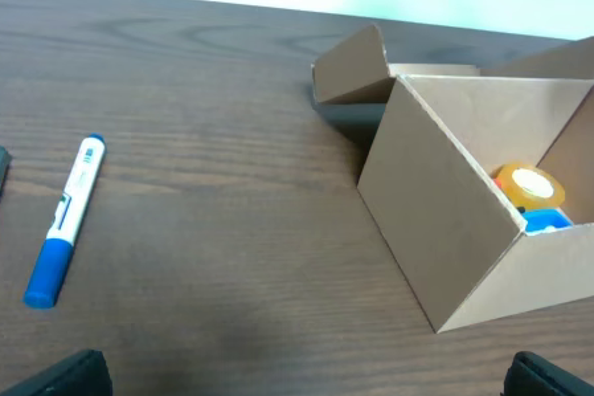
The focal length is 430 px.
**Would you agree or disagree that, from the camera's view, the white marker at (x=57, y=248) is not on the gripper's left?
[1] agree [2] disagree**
[2]

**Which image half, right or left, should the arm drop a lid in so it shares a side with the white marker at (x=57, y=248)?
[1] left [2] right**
[1]

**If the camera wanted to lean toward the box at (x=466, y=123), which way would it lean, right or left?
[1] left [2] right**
[2]

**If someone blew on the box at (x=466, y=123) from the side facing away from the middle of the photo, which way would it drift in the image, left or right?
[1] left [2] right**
[1]

